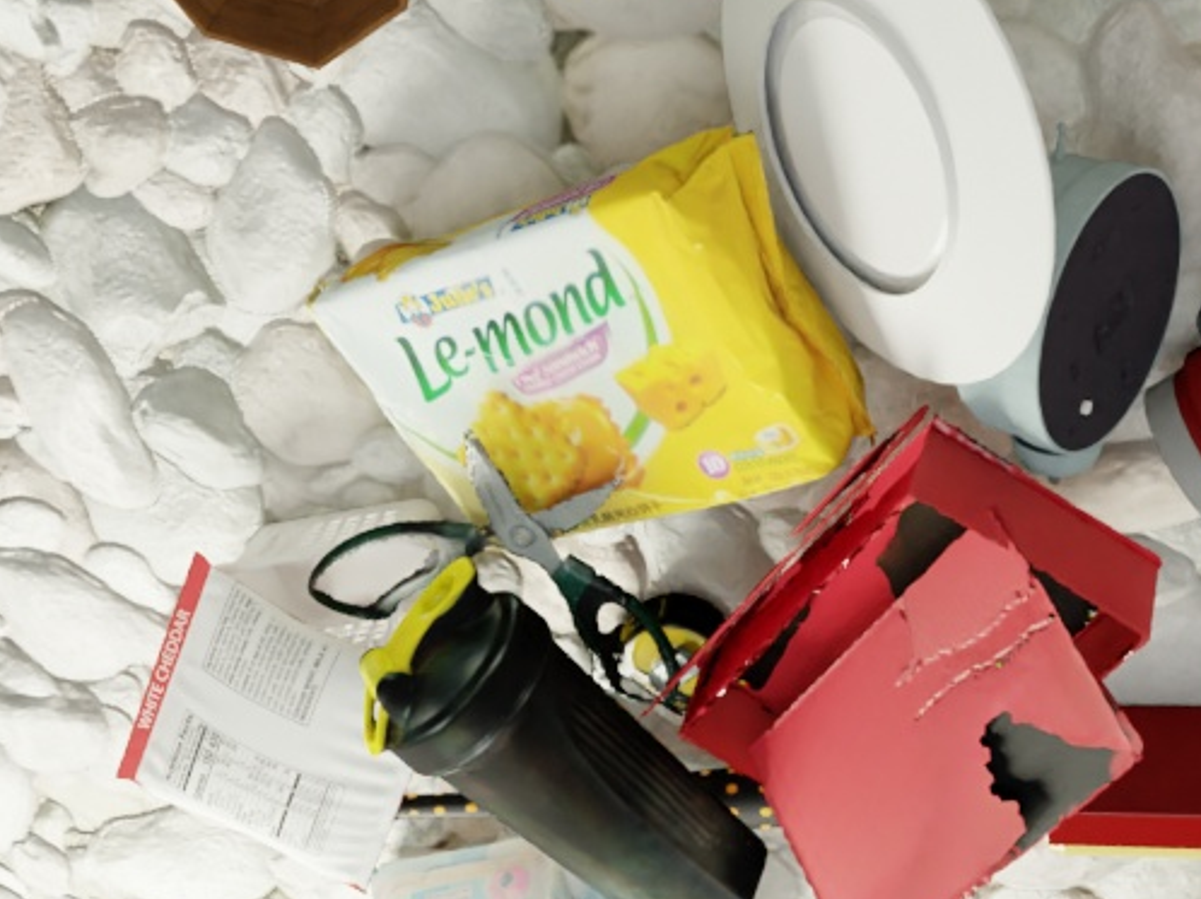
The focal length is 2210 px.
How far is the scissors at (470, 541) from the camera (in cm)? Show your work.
Edges: (329, 550), (693, 651)
Physical size parallel to the image plane ≈ 18.2 cm
Size in pixels = √((693 - 329)² + (651 - 550)²) = 378 px
Distance = focal length × physical size / size in pixels = 2210 × 18.2 / 378 = 106.4 cm
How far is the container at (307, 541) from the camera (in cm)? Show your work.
Edges: (216, 561), (419, 559)
Physical size parallel to the image plane ≈ 10.5 cm
Size in pixels = √((419 - 216)² + (561 - 559)²) = 203 px
Distance = focal length × physical size / size in pixels = 2210 × 10.5 / 203 = 114.3 cm
